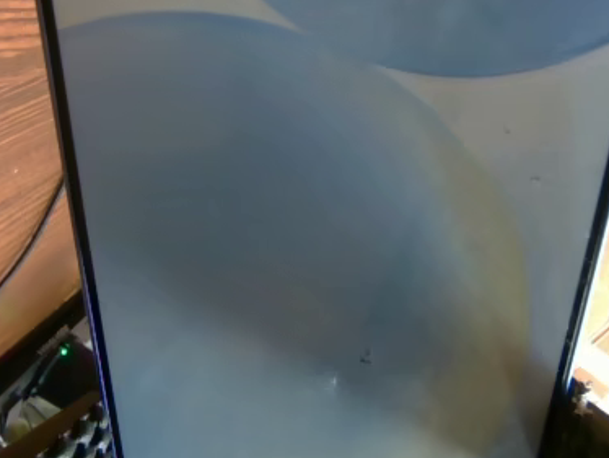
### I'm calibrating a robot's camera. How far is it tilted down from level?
1°.

